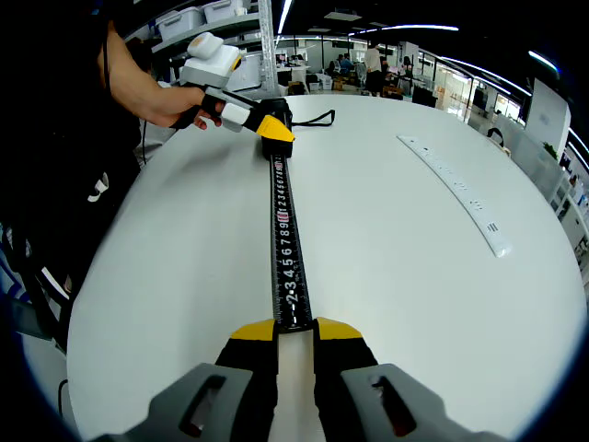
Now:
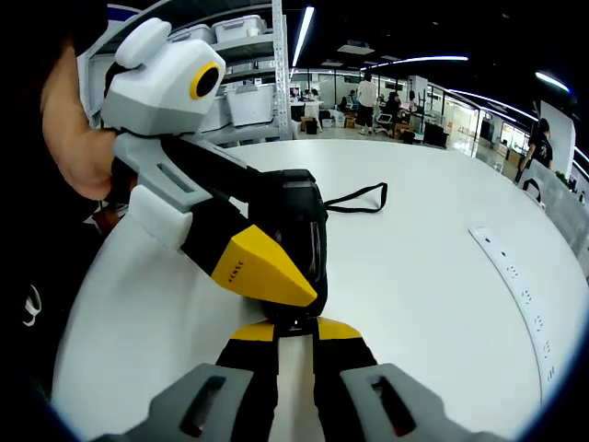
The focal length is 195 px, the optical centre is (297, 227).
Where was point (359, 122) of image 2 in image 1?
[347, 84]
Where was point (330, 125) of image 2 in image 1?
[318, 88]
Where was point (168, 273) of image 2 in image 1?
[206, 159]
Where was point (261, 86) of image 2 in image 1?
[249, 56]
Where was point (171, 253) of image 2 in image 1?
[205, 153]
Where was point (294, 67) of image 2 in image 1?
[280, 34]
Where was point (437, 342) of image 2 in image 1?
[355, 168]
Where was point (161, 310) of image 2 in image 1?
[204, 172]
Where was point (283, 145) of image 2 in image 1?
hidden
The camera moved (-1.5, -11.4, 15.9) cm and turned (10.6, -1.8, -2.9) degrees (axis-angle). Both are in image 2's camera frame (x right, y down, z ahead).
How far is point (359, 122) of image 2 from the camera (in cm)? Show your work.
Same point in image 1: (347, 84)
Lens distortion: too large to triangulate
Estimated depth ≈ 409.9 cm
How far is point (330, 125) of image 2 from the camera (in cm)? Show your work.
Same point in image 1: (318, 88)
Lens distortion: too large to triangulate
Estimated depth ≈ 422.1 cm
